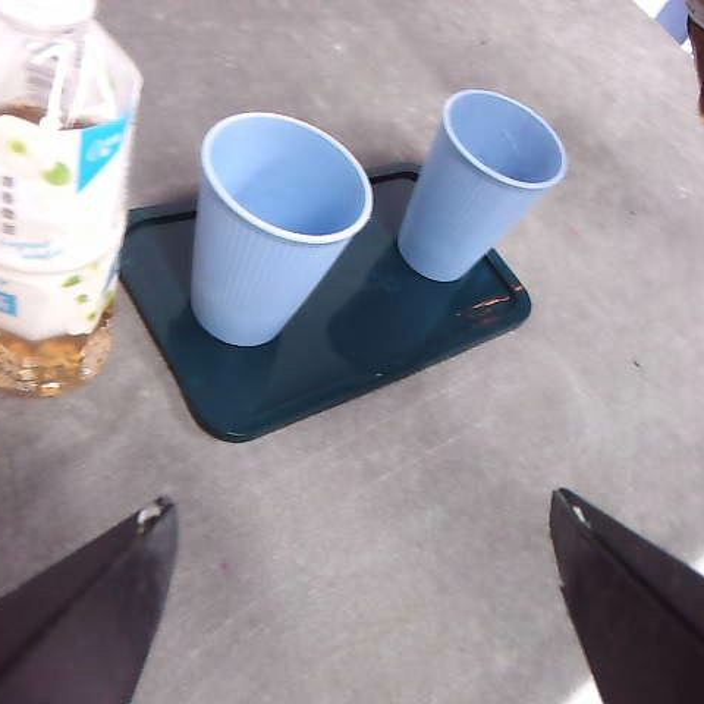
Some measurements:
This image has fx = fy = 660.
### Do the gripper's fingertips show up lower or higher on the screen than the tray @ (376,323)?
The gripper's fingertips are lower in the 2D image.

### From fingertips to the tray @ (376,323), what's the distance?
The fingertips are 12.4 inches from the tray @ (376,323).

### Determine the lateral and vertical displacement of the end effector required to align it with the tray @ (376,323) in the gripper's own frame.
In the gripper's frame, pointing the fingers straight at the tray @ (376,323) calls for a shift of 0.2 inches right and 2.5 inches down.

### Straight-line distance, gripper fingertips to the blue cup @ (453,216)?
approx 12.8 inches

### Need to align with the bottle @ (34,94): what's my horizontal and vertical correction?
That's 4.0 inches left and 2.9 inches up.

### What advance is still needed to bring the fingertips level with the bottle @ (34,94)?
4.5 inches or so.

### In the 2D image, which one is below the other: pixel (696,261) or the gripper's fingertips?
In the 2D image, the gripper's fingertips are below pixel (696,261).

